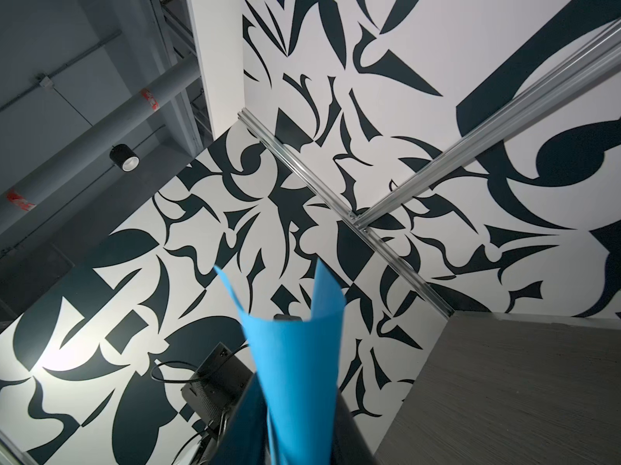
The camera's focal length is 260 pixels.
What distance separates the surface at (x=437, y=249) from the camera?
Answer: The estimated depth of the surface at (x=437, y=249) from the camera is 719 mm.
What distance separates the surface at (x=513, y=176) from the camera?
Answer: The estimated depth of the surface at (x=513, y=176) from the camera is 457 mm.
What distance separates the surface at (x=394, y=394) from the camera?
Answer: The estimated depth of the surface at (x=394, y=394) from the camera is 803 mm.
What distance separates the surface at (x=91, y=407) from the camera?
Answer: The estimated depth of the surface at (x=91, y=407) from the camera is 620 mm.
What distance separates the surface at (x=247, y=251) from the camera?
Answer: The estimated depth of the surface at (x=247, y=251) from the camera is 785 mm.
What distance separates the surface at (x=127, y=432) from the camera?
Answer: The estimated depth of the surface at (x=127, y=432) from the camera is 630 mm.
